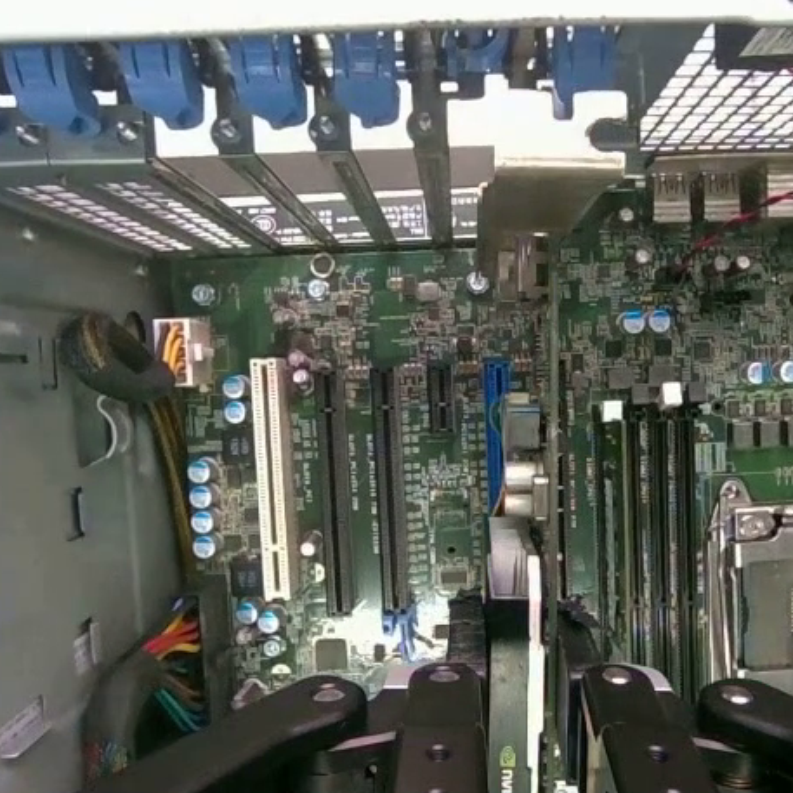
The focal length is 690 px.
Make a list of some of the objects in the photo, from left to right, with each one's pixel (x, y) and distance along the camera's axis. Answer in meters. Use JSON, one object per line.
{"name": "blue plastic clip", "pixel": [51, 84], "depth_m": 0.126}
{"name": "blue plastic clip", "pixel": [162, 78], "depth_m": 0.127}
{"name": "blue capacitor", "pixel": [200, 471], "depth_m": 0.242}
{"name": "blue capacitor", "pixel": [205, 545], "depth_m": 0.243}
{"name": "blue capacitor", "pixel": [247, 613], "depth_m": 0.245}
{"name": "blue plastic clip", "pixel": [266, 70], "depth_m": 0.126}
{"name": "white pci slot", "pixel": [271, 427], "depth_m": 0.241}
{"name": "black pcie slot", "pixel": [330, 399], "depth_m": 0.242}
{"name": "blue plastic clip", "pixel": [365, 84], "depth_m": 0.130}
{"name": "black pcie slot", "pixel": [387, 452], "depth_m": 0.247}
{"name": "black ram slot", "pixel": [441, 412], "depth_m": 0.244}
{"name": "blue plastic clip", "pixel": [481, 51], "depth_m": 0.133}
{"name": "blue pcie slot", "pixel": [495, 370], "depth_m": 0.245}
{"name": "blue plastic clip", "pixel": [583, 59], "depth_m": 0.129}
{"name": "blue capacitor", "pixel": [630, 321], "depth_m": 0.244}
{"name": "blue capacitor", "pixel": [660, 321], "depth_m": 0.245}
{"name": "black ram slot", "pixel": [686, 535], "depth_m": 0.255}

